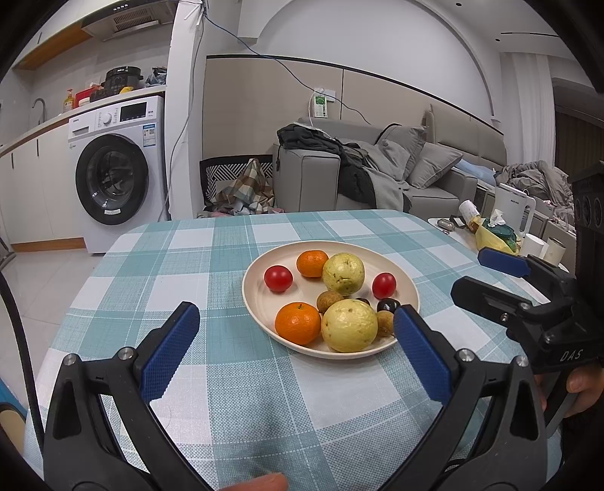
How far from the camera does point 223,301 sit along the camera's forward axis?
247mm

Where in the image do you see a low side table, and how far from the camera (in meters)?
(464, 238), 0.675 meters

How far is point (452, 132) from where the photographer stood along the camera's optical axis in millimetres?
1780

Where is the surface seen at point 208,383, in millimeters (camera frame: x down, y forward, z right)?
(121, 152, -72)

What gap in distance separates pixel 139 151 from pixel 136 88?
0.522 m

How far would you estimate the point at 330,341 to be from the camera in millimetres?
172

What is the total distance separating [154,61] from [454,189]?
93.43 inches

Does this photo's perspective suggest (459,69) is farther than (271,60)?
Yes

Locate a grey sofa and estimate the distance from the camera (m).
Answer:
(306,179), 0.986 m

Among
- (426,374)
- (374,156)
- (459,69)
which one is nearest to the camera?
(426,374)

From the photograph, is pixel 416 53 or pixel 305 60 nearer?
pixel 305 60

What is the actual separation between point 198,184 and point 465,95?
2931 mm

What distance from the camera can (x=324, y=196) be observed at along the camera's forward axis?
1.049 meters

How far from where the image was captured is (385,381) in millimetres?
161

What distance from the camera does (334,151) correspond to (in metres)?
1.015

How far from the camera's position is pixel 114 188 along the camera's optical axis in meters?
1.070

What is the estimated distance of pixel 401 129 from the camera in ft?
4.372

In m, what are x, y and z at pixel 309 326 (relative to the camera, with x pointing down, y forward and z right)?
(0.076, 0.184, 0.011)

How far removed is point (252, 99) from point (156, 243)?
56.69 inches

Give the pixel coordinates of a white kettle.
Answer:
(513,211)

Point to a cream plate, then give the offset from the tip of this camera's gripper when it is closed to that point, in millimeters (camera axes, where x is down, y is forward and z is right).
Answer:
[256, 301], offset (36, 109, -42)
